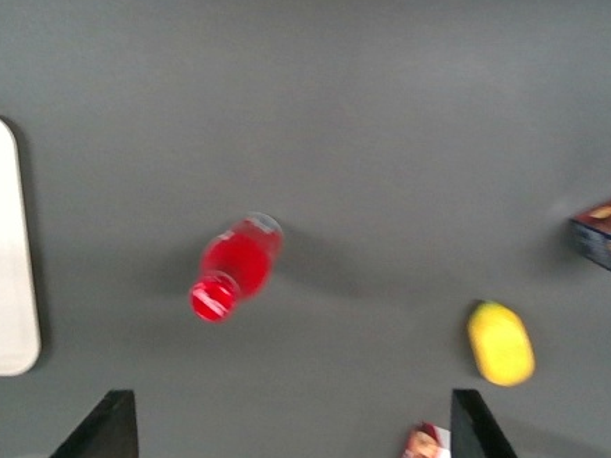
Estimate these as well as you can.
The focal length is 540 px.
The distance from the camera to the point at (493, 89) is 49.1 centimeters.
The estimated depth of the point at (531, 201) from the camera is 51.1 centimeters.
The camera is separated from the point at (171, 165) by 51.9 centimeters.
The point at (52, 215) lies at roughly 53.5 centimeters from the camera.
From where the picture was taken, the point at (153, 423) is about 57.7 centimeters away.
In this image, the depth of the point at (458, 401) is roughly 13.1 centimeters.
